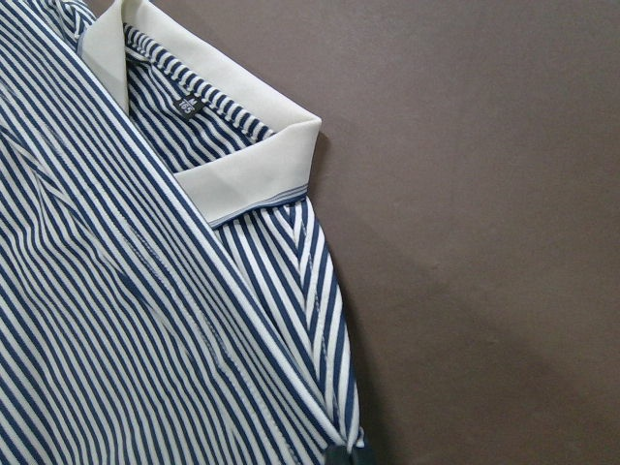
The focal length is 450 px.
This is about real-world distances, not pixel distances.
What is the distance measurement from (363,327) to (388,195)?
66 millimetres

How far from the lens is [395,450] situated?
199mm

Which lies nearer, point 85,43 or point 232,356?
point 232,356

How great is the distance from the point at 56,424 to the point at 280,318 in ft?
0.41

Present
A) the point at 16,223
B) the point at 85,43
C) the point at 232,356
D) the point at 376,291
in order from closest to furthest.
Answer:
the point at 232,356, the point at 376,291, the point at 16,223, the point at 85,43

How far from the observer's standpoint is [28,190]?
0.786 feet

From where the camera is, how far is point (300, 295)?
20.7 cm

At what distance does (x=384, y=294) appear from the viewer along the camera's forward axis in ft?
0.70

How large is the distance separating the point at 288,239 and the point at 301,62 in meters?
0.10

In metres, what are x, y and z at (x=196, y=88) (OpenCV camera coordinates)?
(-0.066, -0.082, 0.258)

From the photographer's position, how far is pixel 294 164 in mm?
229

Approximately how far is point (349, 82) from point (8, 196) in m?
0.20

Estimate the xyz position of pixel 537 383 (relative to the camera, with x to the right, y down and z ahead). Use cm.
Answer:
(9.5, 6.4, 18.8)

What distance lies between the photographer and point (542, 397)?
186 mm

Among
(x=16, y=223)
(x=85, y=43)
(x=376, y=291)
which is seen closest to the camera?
(x=376, y=291)

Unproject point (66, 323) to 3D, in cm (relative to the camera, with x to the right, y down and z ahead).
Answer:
(-12.2, 4.6, 22.3)

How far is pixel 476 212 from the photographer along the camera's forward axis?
0.21m

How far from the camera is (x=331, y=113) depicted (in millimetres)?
241

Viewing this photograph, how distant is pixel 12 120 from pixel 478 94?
0.25 meters

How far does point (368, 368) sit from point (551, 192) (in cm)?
11.6

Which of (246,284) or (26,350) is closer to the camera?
(246,284)

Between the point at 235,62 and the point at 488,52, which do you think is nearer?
the point at 488,52

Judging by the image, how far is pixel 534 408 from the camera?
0.19m
